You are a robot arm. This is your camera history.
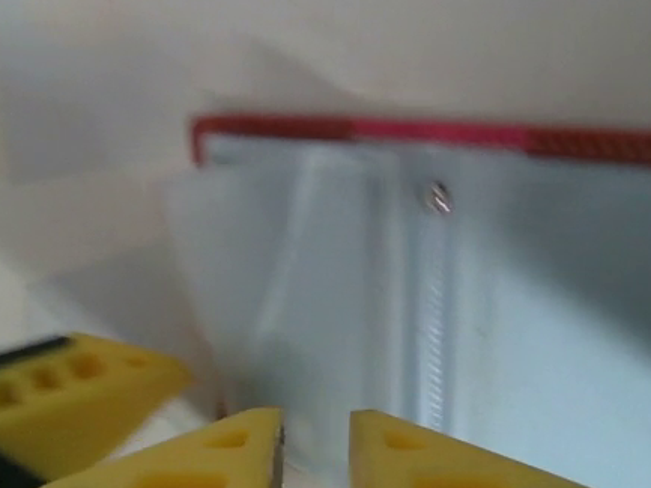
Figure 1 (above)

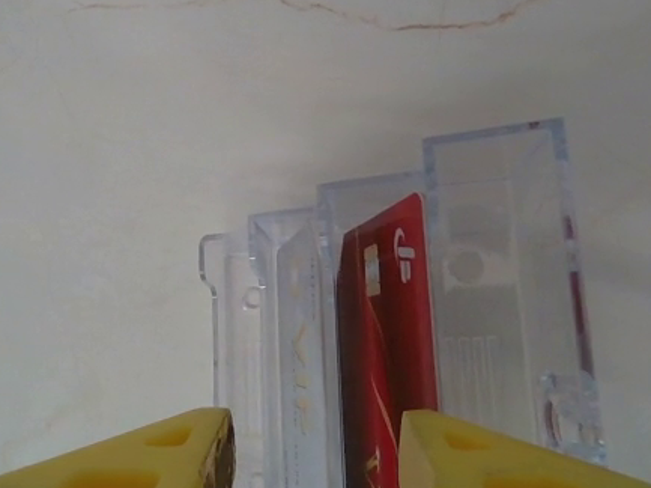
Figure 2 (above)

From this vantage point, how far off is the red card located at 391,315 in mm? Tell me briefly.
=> Around 119 mm.
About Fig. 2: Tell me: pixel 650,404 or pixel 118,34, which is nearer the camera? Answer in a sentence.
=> The nearer one is pixel 650,404.
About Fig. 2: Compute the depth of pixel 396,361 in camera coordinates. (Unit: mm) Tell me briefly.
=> Roughly 117 mm from the viewpoint.
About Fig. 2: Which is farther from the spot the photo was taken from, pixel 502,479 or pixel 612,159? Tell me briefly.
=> pixel 612,159
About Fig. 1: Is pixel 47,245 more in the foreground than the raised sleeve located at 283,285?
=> No.
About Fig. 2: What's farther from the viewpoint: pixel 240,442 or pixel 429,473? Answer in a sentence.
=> Pixel 240,442 is more distant.
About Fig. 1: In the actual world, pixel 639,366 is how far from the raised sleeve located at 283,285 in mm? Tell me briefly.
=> Looks like 95 mm.
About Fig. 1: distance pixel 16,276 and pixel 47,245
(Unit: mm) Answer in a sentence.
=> My estimate is 59 mm.
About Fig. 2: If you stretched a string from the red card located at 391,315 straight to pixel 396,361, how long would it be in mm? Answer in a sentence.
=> The distance is about 9 mm.
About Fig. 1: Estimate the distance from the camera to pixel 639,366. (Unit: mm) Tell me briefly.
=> Roughly 110 mm.
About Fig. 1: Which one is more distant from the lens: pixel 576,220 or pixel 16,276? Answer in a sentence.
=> Pixel 16,276 is deeper.
